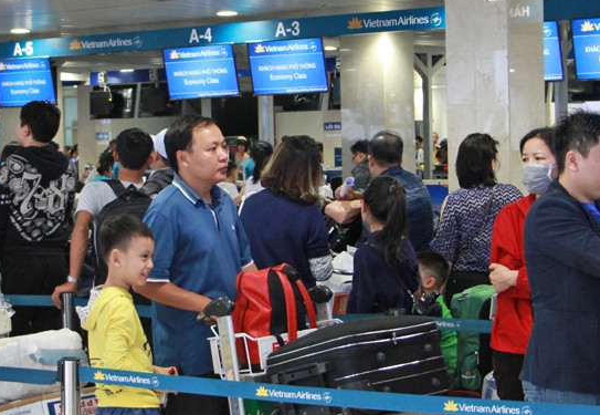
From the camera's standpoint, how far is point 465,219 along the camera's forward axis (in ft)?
19.6

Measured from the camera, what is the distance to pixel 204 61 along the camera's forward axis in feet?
56.4

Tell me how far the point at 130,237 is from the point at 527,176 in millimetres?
1486

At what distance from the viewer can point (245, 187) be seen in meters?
10.3

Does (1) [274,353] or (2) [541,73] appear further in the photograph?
(2) [541,73]

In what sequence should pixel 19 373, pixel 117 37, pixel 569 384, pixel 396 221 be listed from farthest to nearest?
pixel 117 37
pixel 396 221
pixel 19 373
pixel 569 384

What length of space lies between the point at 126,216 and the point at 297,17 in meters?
12.2

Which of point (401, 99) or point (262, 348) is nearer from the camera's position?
point (262, 348)

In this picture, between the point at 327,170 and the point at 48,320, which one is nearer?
the point at 48,320

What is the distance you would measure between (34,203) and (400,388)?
2775 mm

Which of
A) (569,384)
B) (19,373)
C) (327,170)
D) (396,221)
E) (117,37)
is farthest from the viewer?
(327,170)

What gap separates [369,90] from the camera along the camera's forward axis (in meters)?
17.9

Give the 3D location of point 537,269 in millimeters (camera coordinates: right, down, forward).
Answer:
(737, 192, 4142)

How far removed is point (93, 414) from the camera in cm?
570

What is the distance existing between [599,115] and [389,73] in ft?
45.3

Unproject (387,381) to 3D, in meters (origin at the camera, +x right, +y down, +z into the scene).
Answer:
(0.30, 0.59, 4.56)

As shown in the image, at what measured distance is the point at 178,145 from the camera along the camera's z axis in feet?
16.3

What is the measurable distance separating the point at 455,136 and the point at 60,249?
4096 mm

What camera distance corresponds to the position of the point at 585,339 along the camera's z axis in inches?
159

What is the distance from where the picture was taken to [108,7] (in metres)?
15.8

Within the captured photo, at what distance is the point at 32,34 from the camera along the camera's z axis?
1921 cm

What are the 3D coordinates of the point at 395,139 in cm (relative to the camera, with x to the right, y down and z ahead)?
(50, -35, 703)

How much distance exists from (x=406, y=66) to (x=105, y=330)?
13627 millimetres
